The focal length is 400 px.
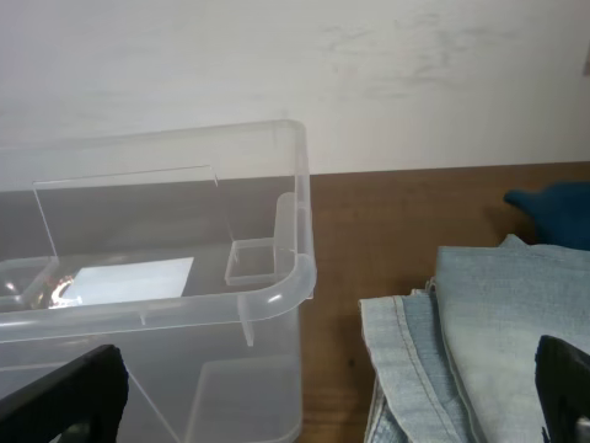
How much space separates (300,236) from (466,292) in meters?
0.143

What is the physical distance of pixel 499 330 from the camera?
253 mm

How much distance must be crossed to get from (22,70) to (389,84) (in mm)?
541

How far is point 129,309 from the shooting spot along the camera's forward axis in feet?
0.586

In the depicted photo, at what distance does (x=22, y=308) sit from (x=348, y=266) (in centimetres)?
32.8

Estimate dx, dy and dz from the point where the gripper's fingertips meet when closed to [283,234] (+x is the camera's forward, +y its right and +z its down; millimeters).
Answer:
(142, -11, -27)

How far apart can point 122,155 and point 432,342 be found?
0.343 metres

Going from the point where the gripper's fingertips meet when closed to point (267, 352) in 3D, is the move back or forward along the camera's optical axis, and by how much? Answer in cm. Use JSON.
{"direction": "forward", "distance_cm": 10.0}

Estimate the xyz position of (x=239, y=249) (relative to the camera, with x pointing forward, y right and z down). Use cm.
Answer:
(46.1, -6.3, 3.2)

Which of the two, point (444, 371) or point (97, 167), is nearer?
point (444, 371)

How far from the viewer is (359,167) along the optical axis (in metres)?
0.631

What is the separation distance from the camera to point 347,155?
624 millimetres

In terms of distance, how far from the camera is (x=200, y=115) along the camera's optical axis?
0.619 m

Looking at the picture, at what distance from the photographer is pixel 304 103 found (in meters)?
0.594

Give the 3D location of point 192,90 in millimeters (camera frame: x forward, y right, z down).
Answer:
(601, -152, -195)

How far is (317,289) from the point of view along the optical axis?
1.278 ft

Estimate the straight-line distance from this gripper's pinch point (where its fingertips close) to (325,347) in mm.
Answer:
239

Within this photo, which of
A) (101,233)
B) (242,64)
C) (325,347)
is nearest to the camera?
(325,347)

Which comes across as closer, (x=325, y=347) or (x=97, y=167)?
(x=325, y=347)

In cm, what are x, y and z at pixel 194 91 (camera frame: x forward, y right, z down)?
(60.1, -14.9, -19.4)

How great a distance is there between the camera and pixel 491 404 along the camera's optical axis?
21.5 centimetres

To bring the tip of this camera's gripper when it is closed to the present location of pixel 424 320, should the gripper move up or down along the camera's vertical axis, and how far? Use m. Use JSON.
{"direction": "down", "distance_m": 0.035}

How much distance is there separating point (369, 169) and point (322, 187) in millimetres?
92

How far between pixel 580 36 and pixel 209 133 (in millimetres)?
492

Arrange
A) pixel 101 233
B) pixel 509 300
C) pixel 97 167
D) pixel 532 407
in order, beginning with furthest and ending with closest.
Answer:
pixel 101 233, pixel 97 167, pixel 509 300, pixel 532 407

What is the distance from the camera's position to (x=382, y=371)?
247 millimetres

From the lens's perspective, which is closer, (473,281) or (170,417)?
(170,417)
